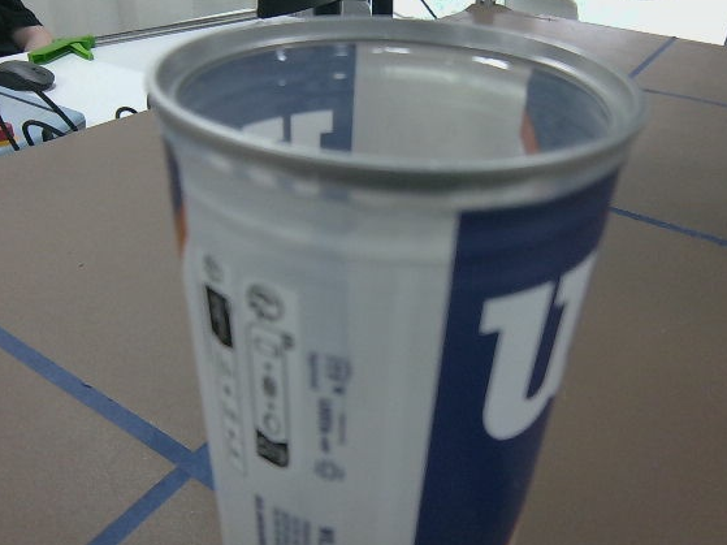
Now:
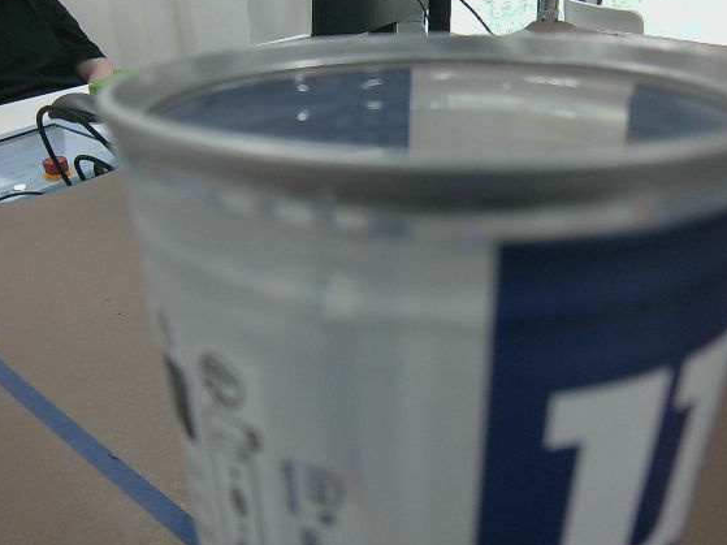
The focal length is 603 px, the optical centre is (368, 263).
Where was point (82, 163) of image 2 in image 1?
[30, 128]
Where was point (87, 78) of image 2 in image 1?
[24, 46]
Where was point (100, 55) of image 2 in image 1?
[37, 22]
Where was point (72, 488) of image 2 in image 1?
[49, 411]
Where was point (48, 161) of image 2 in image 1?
out of view
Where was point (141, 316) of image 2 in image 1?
[102, 267]
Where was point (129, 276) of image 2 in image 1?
[88, 232]
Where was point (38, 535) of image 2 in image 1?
[21, 449]
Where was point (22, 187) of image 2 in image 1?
out of view
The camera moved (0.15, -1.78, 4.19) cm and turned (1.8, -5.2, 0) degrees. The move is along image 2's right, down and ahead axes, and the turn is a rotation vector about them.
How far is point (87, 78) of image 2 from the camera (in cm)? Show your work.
In image 1: (24, 46)
Lens distortion: small
Corrected for the turn = (24, 46) rotated by (-1.8, 5.2, 0) degrees = (96, 76)
Disparity in x = 96 - 87 = 9 px, too small to triangulate
Depth by eye ~ 154.6 cm
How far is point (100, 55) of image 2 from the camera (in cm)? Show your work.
In image 1: (37, 22)
Lens distortion: small
Corrected for the turn = (37, 22) rotated by (-1.8, 5.2, 0) degrees = (108, 54)
Disparity in x = 108 - 100 = 8 px, too small to triangulate
Depth by eye ~ 161.5 cm
